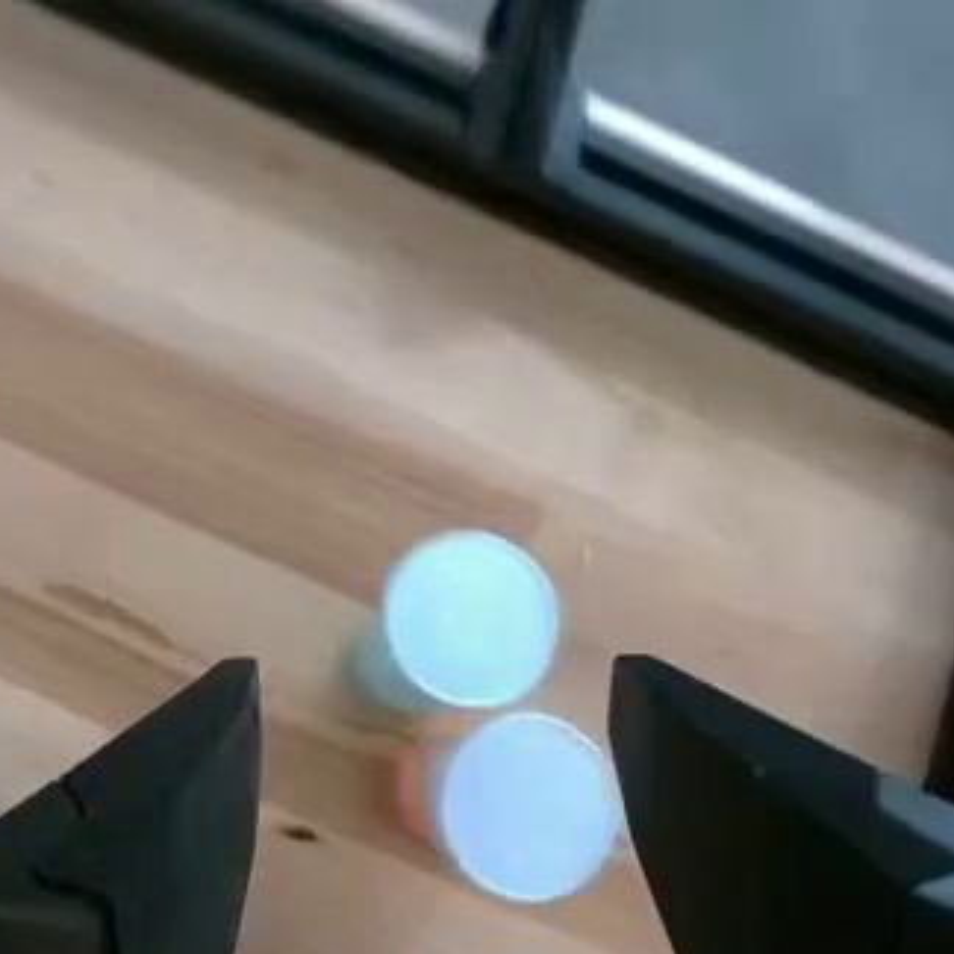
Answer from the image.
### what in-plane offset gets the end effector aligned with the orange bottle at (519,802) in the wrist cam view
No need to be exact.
1cm to the right and 3cm down

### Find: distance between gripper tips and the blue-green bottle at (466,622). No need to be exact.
3cm

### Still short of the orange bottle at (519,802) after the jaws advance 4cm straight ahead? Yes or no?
No

